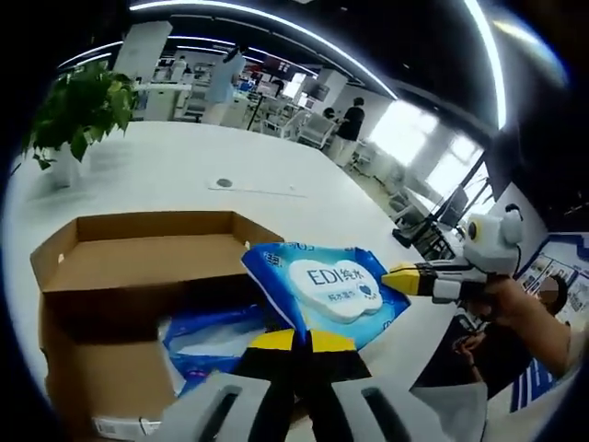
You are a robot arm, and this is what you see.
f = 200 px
estimated depth of the surface at 388,129: 415.2 cm.
foreground pick, the surface at 185,320 vs the surface at 276,349: The surface at 276,349.
the surface at 403,354 distance from viewpoint: 30.8 cm.
